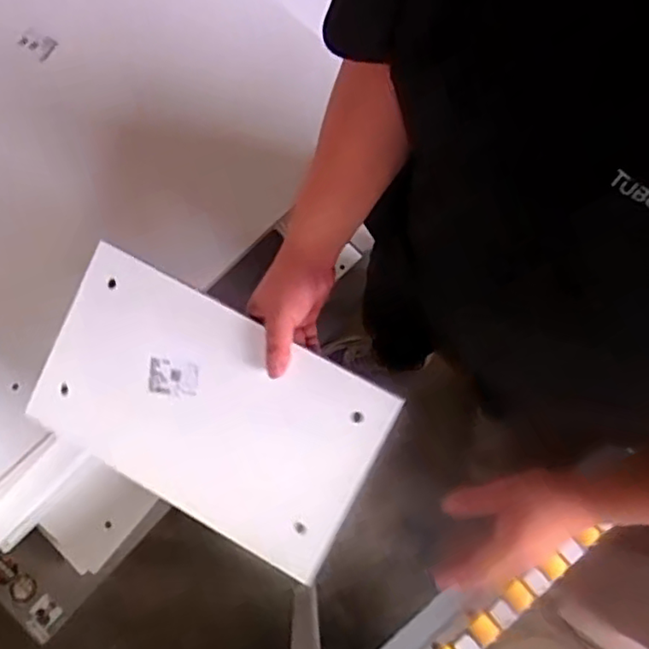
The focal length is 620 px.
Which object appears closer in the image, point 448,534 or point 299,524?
point 299,524

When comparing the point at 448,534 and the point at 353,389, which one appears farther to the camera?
the point at 448,534

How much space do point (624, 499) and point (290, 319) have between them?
0.348 metres

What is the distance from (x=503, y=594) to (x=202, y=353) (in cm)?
40.9

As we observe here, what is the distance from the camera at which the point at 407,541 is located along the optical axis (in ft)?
4.669

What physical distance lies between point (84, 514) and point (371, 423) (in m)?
0.602

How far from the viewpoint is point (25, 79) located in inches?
58.52

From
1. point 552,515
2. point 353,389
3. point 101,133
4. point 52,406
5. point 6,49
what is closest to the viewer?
point 552,515

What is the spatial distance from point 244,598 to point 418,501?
50.9 cm

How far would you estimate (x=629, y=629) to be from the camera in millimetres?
1452

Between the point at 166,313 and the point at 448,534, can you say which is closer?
the point at 166,313

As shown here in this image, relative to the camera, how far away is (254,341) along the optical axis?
0.656 metres

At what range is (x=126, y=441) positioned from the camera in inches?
27.48

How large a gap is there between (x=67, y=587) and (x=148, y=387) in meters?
0.594

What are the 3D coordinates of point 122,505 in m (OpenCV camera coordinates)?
(-0.329, 0.294, 1.012)

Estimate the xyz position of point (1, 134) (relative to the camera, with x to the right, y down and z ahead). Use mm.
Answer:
(-822, -483, 1581)

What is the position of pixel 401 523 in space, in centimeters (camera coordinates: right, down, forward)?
(17.9, 46.1, 143.7)

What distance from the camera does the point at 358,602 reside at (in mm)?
1361

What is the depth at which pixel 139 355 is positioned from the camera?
2.210 feet

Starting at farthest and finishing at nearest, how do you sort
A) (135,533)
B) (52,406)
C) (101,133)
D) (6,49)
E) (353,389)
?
(101,133) → (6,49) → (135,533) → (52,406) → (353,389)

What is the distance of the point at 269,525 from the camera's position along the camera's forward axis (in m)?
0.650

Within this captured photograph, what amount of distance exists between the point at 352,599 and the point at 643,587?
71.1cm

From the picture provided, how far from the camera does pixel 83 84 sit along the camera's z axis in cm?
154.5
